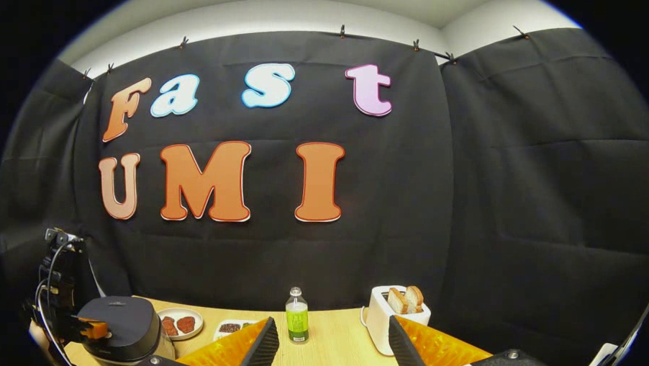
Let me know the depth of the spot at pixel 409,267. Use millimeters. Approximately 832 mm.
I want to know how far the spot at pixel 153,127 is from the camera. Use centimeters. Approximately 73.6 cm.
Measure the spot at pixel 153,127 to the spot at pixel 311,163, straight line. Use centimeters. Approximately 69.7 cm.
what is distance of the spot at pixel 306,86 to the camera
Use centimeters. Approximately 82.5 cm.
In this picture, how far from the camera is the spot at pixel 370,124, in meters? Approximately 0.851 m.
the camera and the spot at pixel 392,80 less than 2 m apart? Yes.
